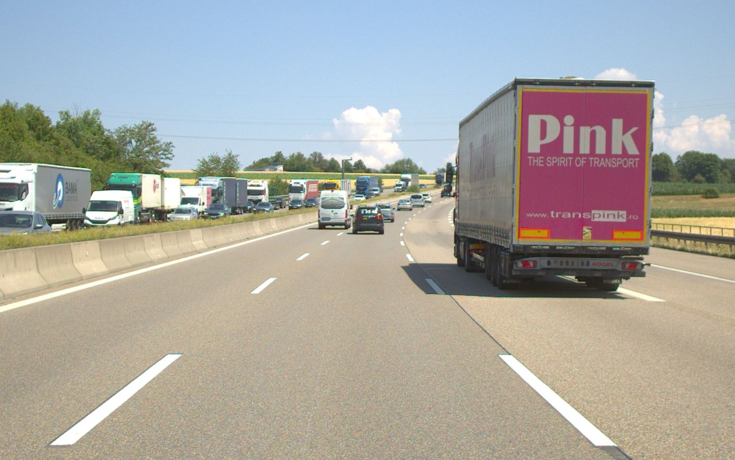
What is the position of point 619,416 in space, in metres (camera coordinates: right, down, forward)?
(1.93, 1.42, 11.17)

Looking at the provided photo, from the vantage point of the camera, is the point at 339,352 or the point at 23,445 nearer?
the point at 23,445

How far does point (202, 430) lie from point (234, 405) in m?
1.31

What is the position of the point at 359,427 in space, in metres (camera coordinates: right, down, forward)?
(-0.05, 1.41, 10.46)

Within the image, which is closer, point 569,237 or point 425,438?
point 425,438

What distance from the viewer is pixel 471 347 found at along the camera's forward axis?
1691 centimetres

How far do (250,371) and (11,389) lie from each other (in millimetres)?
2513

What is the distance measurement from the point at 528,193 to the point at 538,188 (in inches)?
26.0

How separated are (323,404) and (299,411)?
438mm

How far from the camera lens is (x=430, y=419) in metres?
11.0

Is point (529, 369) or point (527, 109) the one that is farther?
point (527, 109)

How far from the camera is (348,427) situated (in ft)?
34.3

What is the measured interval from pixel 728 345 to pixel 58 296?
1254 centimetres

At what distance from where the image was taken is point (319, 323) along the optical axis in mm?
20321

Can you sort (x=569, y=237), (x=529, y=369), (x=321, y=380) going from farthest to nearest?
(x=569, y=237)
(x=529, y=369)
(x=321, y=380)

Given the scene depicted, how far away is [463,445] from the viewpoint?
9693 millimetres

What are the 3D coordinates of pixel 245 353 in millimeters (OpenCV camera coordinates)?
(-1339, 1345, 15893)

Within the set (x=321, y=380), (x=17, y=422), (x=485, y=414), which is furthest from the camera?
(x=321, y=380)

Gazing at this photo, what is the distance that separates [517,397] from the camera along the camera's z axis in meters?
12.3

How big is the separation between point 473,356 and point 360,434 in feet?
19.1

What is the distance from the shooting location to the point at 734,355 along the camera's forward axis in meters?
16.4

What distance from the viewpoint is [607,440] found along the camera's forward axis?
10.1m

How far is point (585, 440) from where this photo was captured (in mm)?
9979
